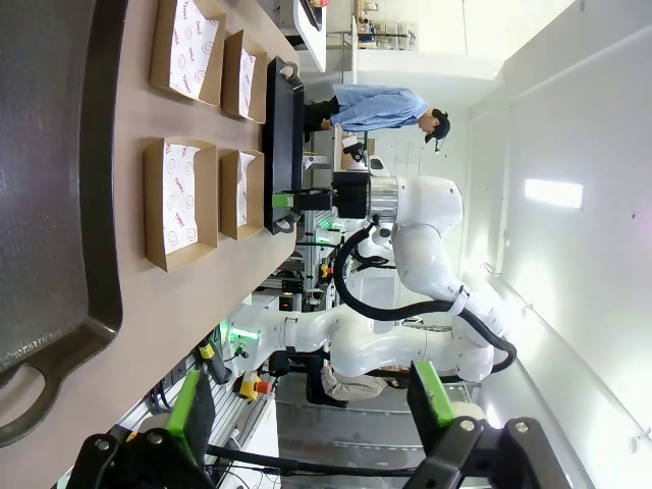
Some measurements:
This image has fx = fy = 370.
### Am I right that pixel (525, 377) is closer to the camera than pixel (443, 98), or not?
Yes.

### between pixel (103, 59) and pixel (585, 271) which is further from camera
Tell me briefly.
Checking pixel (103, 59) against pixel (585, 271), the farther from the camera turns out to be pixel (585, 271).

### Work out how far pixel (571, 203) is from the camera's viewpoint. In centimetres, please. Tell me briefly.
In this image, the depth of pixel (571, 203) is roughly 243 cm.

### Answer this for the image: pixel (572, 97) closer to the camera than pixel (242, 88)?
No.

